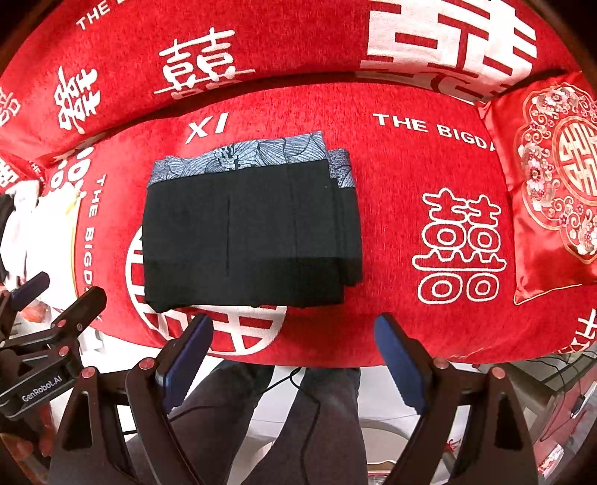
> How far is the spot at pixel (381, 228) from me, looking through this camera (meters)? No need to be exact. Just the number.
0.29
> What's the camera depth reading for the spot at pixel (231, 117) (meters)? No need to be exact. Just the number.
0.35
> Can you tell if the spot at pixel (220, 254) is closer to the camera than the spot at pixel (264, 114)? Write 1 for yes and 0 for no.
1
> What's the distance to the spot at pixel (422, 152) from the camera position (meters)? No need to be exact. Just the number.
0.29
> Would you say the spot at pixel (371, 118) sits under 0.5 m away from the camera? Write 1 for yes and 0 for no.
1
